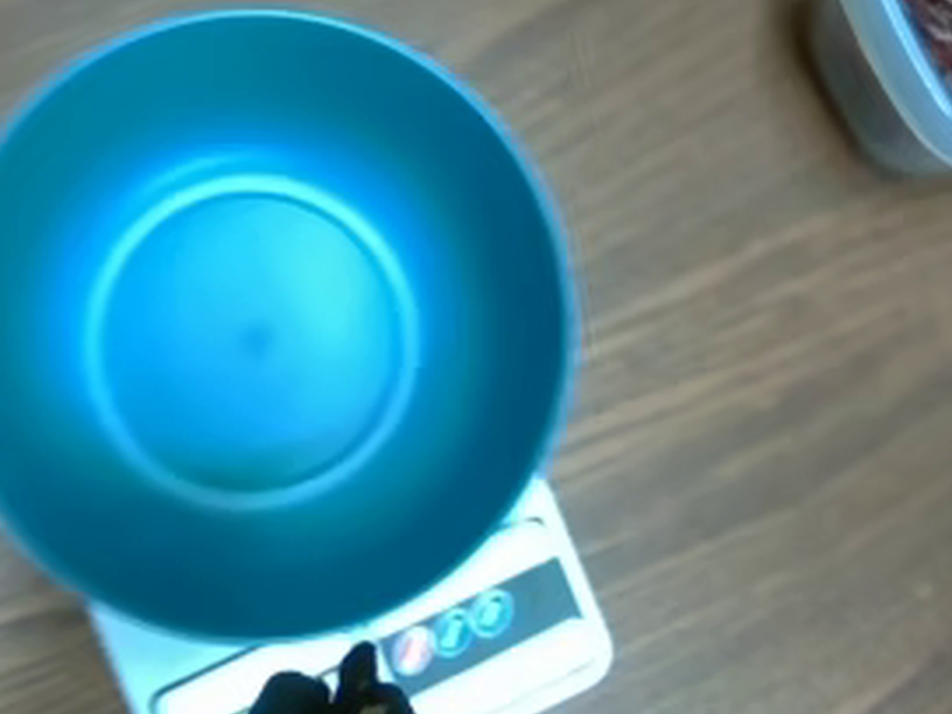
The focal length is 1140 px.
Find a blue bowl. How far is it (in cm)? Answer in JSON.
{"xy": [253, 344], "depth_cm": 36.6}
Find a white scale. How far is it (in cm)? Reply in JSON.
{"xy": [495, 645], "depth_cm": 38.0}
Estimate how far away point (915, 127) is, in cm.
36.6
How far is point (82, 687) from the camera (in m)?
0.380
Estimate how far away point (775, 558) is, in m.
0.412
